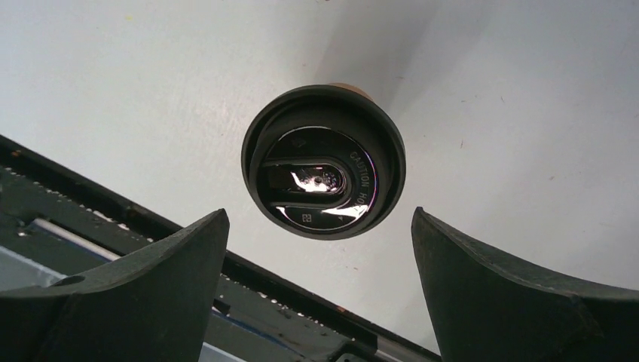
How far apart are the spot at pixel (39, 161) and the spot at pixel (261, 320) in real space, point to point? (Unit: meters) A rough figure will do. 0.29
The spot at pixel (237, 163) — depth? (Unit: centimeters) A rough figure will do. 29
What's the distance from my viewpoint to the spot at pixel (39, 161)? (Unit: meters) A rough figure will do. 0.33
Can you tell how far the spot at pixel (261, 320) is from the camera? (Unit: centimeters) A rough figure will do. 37
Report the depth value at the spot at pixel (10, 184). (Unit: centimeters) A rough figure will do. 33
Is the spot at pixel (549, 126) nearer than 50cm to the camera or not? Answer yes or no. yes
